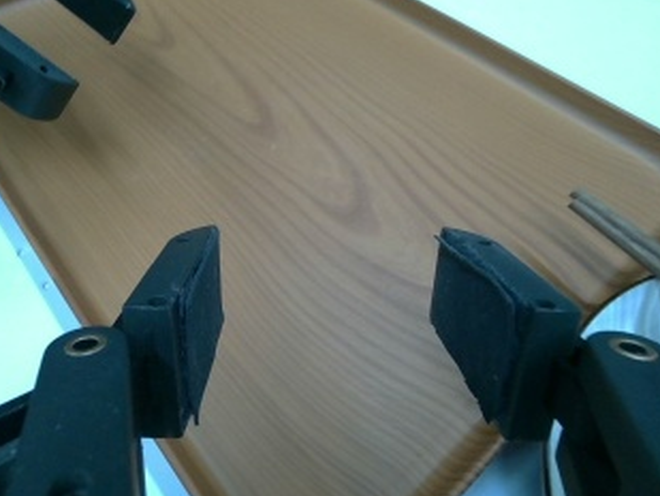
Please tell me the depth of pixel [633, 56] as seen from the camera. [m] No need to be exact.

~0.30 meters

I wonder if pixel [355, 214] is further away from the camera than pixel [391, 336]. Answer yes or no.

yes

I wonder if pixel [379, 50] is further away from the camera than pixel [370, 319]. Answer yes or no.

yes

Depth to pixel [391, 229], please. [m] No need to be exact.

~0.21 meters

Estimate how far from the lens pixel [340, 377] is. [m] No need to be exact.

~0.17 meters

